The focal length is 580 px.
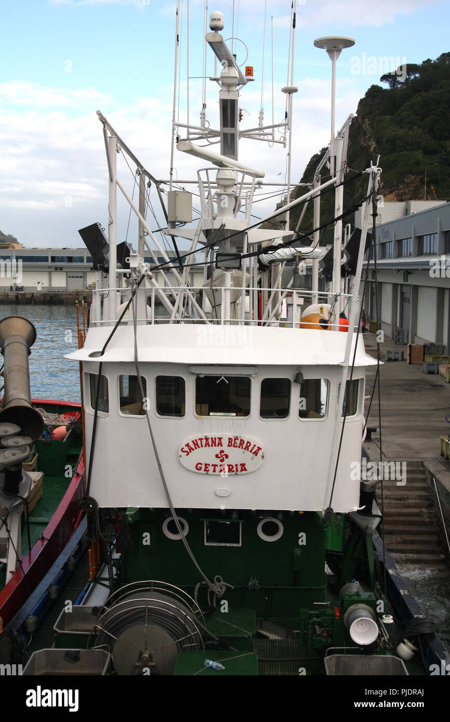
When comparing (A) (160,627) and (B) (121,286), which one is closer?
(A) (160,627)

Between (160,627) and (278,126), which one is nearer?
(160,627)

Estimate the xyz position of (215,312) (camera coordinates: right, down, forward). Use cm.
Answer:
(-17, -89, 1062)

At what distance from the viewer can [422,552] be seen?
15.1 metres

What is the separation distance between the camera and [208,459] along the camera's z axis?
823 cm

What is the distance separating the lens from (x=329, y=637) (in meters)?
8.06

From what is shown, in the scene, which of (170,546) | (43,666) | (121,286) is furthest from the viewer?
(121,286)

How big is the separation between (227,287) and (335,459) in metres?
3.00

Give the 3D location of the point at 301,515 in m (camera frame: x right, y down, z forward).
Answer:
(1.16, 2.33, 8.73)

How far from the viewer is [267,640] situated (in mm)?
8508

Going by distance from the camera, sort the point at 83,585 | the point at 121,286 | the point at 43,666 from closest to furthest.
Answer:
the point at 43,666 < the point at 83,585 < the point at 121,286

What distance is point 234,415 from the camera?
8.33 meters

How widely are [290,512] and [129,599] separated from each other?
2.61 metres

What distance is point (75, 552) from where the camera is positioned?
40.5ft

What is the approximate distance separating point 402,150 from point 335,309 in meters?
71.3

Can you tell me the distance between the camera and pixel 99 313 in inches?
398

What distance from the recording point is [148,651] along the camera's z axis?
7574 millimetres

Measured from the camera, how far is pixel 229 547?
8922 mm

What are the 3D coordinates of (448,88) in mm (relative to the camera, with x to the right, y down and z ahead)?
(29654, -36283, 76750)

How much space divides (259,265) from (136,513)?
7384 mm

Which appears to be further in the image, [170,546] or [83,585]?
[83,585]

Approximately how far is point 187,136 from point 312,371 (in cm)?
684

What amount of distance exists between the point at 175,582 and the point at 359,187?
74.7 metres
